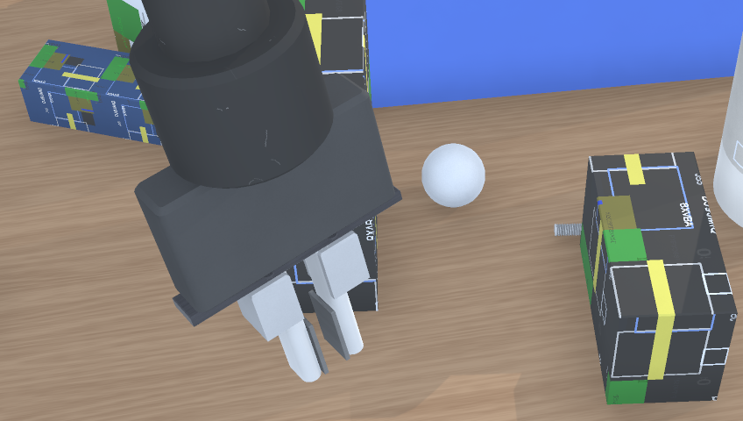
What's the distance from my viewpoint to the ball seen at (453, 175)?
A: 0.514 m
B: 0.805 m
B
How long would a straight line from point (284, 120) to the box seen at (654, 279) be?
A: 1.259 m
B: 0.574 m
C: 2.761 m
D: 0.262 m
D
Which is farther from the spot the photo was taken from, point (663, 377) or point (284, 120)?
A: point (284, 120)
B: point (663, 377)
B
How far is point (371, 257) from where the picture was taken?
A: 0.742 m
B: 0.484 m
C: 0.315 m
A
